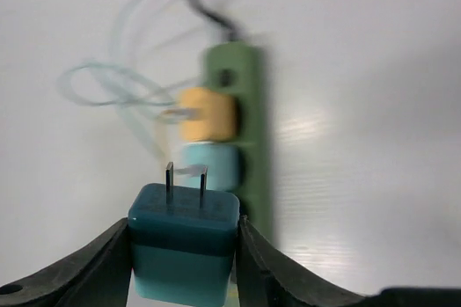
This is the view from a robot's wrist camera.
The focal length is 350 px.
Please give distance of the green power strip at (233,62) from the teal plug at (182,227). approx 21.7 cm
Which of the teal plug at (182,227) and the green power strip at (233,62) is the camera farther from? The green power strip, it's more distant.
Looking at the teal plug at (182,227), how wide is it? That'd be about 3.9 cm.
